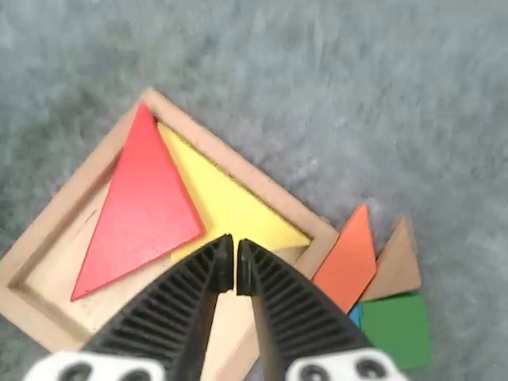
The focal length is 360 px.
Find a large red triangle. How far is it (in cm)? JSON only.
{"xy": [141, 208], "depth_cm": 17.3}
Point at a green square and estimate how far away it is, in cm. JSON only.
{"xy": [393, 330], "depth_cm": 18.2}
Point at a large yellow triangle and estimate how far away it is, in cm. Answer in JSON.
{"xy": [231, 213], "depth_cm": 17.9}
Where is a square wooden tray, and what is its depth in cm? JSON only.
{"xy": [55, 329], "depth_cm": 16.4}
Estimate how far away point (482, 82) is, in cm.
21.3
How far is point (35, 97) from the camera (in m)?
0.20
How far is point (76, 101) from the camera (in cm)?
20.0
